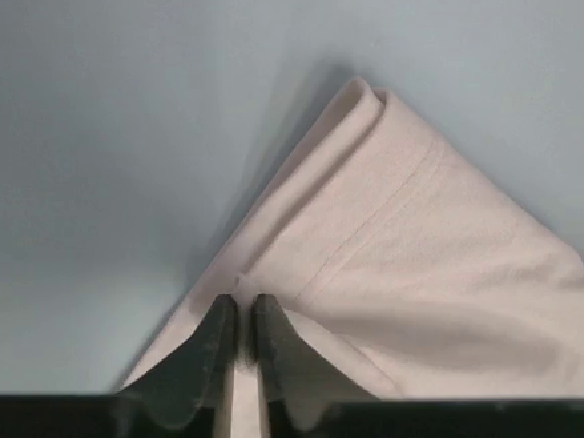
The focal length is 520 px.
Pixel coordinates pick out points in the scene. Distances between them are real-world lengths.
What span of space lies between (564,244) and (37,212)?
0.168 meters

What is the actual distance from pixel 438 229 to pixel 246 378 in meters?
0.073

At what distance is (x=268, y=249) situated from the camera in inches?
5.81

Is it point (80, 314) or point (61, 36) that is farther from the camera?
point (80, 314)

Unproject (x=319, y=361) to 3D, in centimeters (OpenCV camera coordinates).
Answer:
(0.5, 2.6, 9.6)

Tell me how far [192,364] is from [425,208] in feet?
0.295

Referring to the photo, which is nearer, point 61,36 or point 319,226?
point 61,36

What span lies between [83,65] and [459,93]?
0.109 metres

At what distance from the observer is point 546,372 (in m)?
0.198

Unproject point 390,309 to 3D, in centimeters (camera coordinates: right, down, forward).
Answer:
(3.1, 2.9, 16.7)

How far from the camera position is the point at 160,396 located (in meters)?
0.076

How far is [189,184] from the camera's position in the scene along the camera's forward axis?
14.4 centimetres

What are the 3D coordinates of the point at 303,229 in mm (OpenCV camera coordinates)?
(3, 3, 148)

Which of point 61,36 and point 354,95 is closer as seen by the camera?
point 61,36

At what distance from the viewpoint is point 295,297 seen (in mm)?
154

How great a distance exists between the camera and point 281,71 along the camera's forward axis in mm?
142

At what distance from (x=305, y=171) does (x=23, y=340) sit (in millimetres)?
95

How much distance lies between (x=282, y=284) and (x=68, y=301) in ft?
0.204

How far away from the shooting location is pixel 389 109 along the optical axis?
14.5 cm

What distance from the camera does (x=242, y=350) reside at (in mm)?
147

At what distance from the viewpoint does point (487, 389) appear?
187 mm
